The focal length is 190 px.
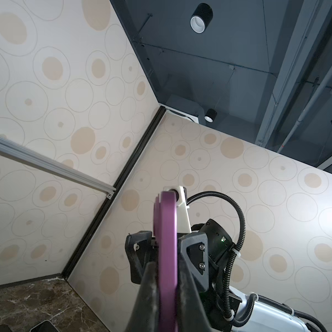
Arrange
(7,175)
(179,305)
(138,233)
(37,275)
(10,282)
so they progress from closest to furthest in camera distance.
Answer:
(179,305) → (138,233) → (7,175) → (10,282) → (37,275)

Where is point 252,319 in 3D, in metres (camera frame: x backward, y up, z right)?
(-0.342, -0.264, 0.159)

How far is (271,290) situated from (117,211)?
2.340ft

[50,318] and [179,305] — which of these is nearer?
[179,305]

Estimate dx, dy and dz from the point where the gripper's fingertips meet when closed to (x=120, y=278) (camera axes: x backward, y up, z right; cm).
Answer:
(-74.8, -42.5, -20.3)

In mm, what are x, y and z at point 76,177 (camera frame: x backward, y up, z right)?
(-719, -42, -345)

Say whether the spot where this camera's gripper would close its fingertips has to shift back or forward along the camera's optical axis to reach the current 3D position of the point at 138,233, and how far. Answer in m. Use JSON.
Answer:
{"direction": "forward", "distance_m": 0.148}

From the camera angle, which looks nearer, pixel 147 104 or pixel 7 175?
pixel 7 175

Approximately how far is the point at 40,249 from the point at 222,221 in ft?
2.47

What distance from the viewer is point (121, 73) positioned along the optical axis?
72.9 cm

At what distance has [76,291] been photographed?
0.88 meters

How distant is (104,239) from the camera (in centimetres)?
92.1

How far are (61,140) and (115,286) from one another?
0.64 meters

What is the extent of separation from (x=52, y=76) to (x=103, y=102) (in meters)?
0.20

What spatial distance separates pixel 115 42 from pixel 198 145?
537 mm

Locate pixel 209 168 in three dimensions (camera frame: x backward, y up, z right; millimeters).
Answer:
(-876, -13, 202)

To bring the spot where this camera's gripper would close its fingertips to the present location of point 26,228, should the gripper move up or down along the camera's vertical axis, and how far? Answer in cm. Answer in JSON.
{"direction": "down", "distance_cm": 15.7}

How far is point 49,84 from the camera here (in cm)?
53.6

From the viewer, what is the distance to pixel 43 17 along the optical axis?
46.8 cm

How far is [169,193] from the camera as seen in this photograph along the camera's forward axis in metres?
0.09

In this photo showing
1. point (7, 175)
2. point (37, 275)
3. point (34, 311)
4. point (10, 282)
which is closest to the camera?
point (7, 175)

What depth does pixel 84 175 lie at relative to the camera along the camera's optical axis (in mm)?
744

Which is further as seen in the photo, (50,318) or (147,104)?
(147,104)

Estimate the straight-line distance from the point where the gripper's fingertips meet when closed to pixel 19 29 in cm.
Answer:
60.4

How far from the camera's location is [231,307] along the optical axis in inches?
12.82

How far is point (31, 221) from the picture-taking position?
672 mm
